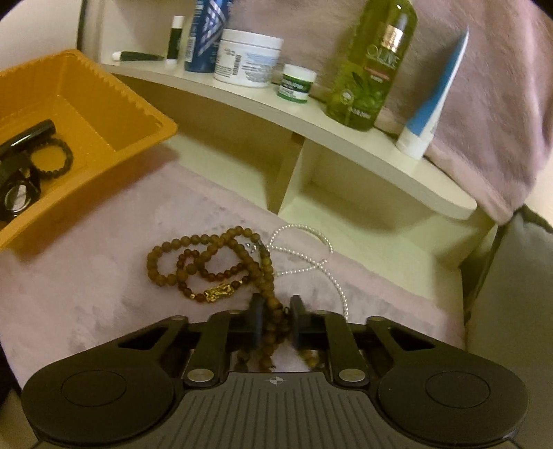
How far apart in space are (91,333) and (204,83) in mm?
230

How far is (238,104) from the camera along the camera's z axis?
206mm

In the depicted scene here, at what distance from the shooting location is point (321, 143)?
190mm

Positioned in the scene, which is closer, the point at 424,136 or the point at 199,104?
the point at 424,136

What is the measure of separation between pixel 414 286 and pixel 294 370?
161mm

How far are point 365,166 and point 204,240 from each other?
0.136 m

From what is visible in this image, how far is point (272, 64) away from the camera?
217mm

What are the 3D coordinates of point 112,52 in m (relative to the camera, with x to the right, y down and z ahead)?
(-0.242, -0.279, 0.258)

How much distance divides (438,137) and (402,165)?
0.238ft

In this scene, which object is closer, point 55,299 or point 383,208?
point 55,299

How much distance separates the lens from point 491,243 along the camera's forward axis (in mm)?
236

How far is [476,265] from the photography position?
0.259 meters

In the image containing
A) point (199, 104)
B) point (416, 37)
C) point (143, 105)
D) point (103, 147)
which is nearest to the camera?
point (416, 37)

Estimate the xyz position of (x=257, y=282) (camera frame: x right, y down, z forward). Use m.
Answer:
(-0.012, 0.030, 0.184)

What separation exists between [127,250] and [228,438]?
177 millimetres

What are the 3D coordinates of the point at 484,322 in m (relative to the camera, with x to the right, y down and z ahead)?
(0.190, 0.076, 0.172)

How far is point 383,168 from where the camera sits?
177 millimetres

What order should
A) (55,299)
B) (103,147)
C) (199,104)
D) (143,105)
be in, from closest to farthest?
(55,299)
(143,105)
(103,147)
(199,104)

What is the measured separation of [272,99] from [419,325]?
0.239 m

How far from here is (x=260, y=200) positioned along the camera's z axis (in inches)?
10.51

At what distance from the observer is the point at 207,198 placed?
24.0 cm

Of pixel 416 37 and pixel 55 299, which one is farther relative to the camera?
pixel 416 37

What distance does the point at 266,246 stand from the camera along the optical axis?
0.217 m
